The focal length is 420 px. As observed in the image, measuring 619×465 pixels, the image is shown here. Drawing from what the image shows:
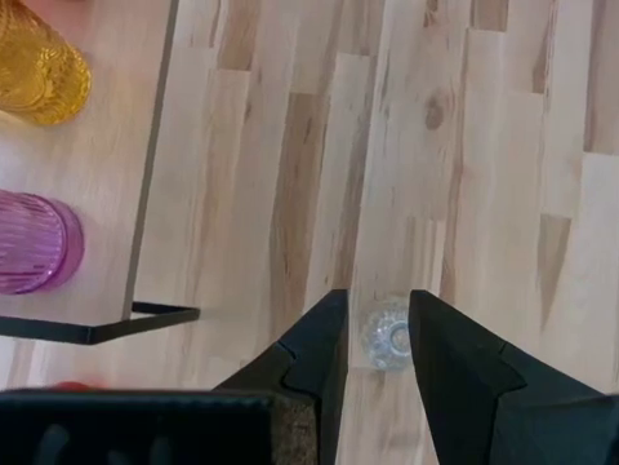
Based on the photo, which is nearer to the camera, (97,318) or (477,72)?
(97,318)

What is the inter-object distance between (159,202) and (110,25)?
18.0 centimetres

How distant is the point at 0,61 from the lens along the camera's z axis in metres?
0.238

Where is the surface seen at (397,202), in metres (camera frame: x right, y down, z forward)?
(0.090, -0.031, 0.419)

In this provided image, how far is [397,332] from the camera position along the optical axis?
35.1cm

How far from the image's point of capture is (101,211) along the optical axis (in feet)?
0.964

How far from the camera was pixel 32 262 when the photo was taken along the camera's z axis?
25.3 centimetres

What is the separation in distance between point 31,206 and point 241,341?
225 mm

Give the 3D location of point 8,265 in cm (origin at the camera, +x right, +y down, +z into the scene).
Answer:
(-16.1, 1.8, 23.7)

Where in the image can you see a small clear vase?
(384, 332)

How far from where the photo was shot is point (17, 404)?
0.122ft

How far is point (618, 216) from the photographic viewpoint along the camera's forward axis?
39.4 centimetres

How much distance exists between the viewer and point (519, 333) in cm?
39.3

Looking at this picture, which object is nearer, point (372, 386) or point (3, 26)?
point (3, 26)

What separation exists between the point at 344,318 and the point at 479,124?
39.2 cm

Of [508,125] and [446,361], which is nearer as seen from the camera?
[446,361]

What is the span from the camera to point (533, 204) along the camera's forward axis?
40.4cm

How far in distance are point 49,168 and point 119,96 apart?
0.068m
